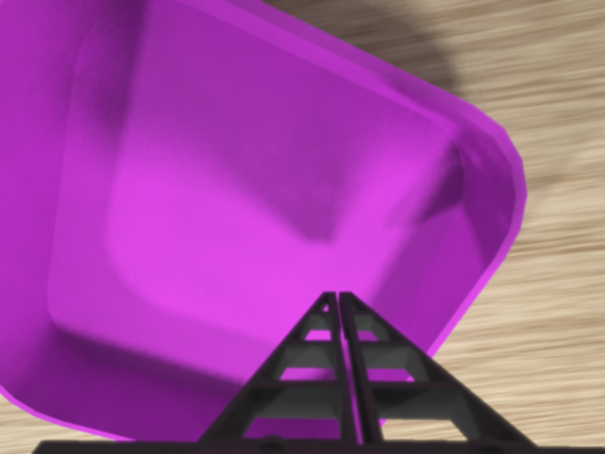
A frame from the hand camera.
> Can you tell how far the tray located at (222,207) is from the camera?
[A] 4.7 in
[B] 3.3 in
A
> distance from camera to pixel (237,305)?
[A] 10.5 in
[B] 2.7 in
[C] 5.4 in
[D] 20.5 in
C
> Is pixel (296,290) in front of pixel (39,157), as seen from the camera?
[A] Yes
[B] No
B
> what is distance of pixel (586,266) to the camera
[A] 2.6 in
[B] 5.2 in
[C] 1.3 in
B
> Looking at this photo, what's the depth of pixel (539,309)?
[A] 3.2 in
[B] 5.5 in
B
